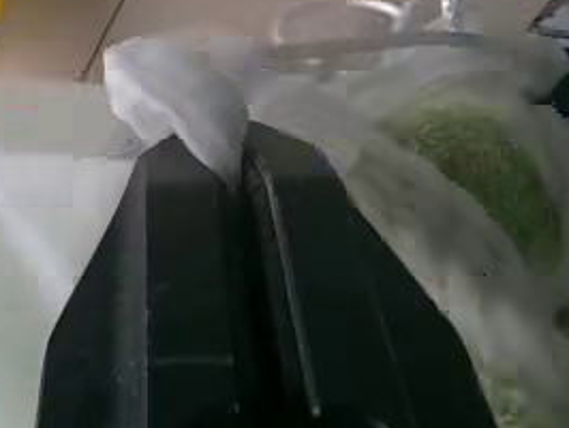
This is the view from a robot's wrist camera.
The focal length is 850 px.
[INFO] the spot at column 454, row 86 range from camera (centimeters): 15
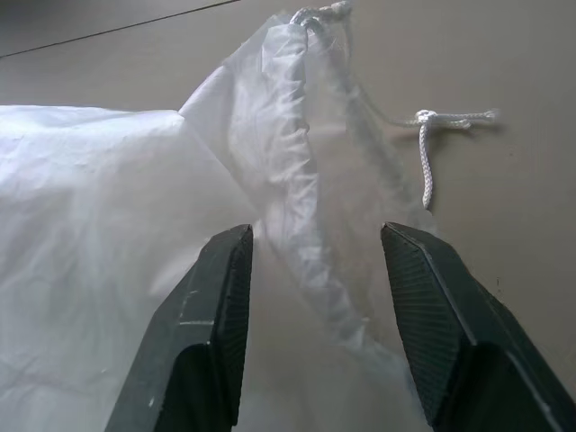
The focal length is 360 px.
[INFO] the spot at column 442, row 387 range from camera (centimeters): 6
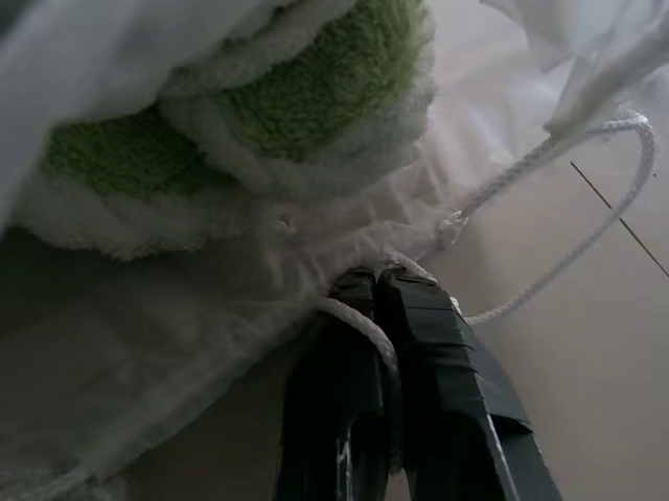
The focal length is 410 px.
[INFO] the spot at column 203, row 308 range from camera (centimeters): 8
